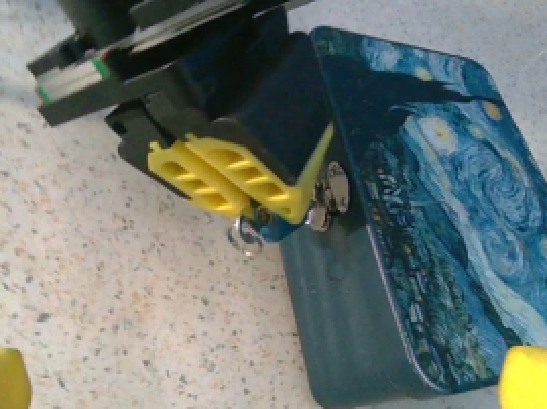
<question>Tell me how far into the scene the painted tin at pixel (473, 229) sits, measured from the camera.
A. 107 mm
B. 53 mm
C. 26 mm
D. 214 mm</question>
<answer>D</answer>
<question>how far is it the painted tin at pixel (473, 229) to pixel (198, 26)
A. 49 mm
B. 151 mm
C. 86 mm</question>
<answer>B</answer>
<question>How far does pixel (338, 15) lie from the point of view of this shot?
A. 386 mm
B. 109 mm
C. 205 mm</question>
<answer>A</answer>
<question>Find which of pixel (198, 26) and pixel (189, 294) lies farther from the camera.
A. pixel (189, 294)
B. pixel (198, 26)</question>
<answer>A</answer>
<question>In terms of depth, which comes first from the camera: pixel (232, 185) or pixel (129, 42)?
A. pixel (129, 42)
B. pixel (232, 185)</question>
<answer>A</answer>
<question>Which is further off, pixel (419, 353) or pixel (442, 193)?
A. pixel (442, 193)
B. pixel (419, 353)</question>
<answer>A</answer>
